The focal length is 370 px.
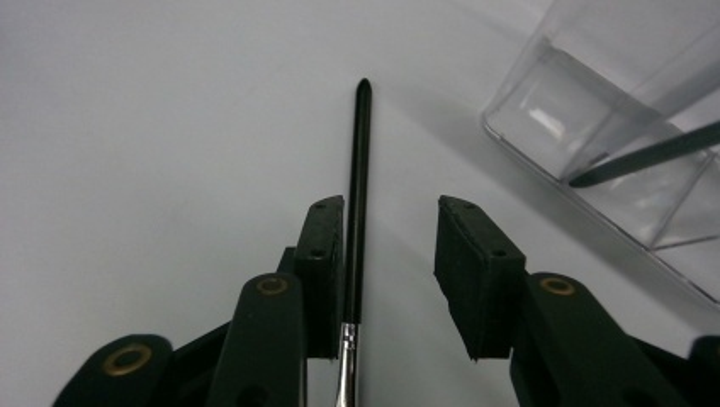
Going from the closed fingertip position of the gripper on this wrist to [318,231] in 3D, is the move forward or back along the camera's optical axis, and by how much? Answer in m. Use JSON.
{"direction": "back", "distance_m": 0.030}

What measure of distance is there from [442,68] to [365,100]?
4.0 cm

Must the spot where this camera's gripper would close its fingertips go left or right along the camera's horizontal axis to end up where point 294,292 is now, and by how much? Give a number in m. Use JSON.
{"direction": "left", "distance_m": 0.021}

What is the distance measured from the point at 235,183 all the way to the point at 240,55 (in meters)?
0.064

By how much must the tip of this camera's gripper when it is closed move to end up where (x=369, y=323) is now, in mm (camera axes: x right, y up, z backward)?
(-5, -38, -24)

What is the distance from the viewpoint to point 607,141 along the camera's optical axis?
154mm

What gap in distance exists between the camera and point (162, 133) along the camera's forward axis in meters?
0.158

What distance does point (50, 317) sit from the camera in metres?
0.136

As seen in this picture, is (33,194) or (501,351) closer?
(501,351)

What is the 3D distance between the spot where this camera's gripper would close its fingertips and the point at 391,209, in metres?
0.038

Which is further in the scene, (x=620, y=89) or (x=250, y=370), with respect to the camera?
(x=620, y=89)

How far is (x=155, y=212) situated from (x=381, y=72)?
11.4 cm

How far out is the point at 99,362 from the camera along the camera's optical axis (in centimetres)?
5.6

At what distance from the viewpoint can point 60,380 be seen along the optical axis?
0.130 metres

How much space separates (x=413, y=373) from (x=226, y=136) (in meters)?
0.121

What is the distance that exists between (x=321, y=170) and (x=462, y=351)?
0.089 metres

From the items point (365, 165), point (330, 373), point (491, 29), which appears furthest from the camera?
point (491, 29)

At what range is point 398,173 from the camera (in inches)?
6.05

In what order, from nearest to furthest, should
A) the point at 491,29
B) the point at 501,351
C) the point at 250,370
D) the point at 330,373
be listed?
the point at 250,370, the point at 501,351, the point at 330,373, the point at 491,29

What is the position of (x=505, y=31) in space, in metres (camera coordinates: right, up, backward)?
(0.070, 0.082, -0.175)

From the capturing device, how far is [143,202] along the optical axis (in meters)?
0.149

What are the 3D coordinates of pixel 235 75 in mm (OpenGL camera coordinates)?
(-56, 58, -167)

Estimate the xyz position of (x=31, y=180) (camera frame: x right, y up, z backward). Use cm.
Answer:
(-13.6, 0.9, -15.2)

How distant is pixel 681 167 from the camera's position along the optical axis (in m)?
0.150

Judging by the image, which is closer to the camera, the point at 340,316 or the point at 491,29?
the point at 340,316

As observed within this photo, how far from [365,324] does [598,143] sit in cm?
12.2

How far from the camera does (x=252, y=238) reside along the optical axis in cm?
14.6
